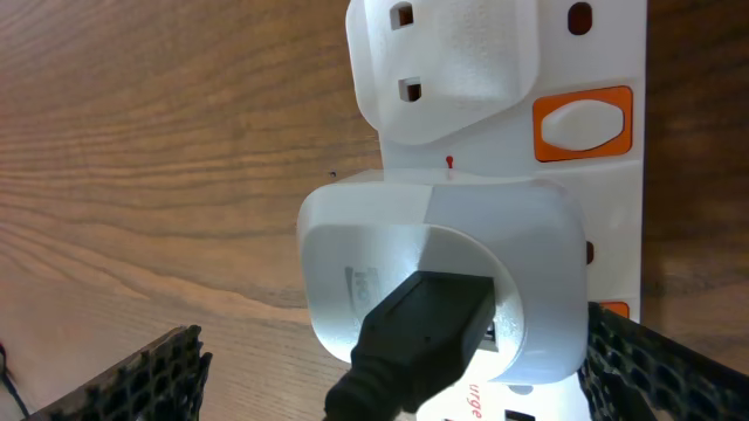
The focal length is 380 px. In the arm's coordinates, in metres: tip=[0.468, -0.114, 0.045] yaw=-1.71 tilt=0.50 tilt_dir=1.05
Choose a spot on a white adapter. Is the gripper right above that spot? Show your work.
White adapter: pixel (500, 81)
Going straight down, the gripper lands at: (370, 348)
Gap right in the image ≈ 0.022 m
Gap up in the image ≈ 0.065 m
Image right, in the arm's axes = (cos(yaw), sin(yaw)) = (cos(-1.71), sin(-1.71)) = (-0.139, -0.990)
Image up, in the arm's axes = (-sin(yaw), cos(yaw)) = (0.990, -0.139)
Move = gap right × image right + gap up × image up = 0.022 × (-0.139, -0.990) + 0.065 × (0.990, -0.139) = (0.061, -0.031) m
Target = tip + move = (0.468, -0.114) + (0.061, -0.031) = (0.529, -0.145) m
Distance to move = √(0.061² + (-0.031)²) = 0.068 m
Lined up (within 0.02 m)? 0.068 ≥ 0.02, so no
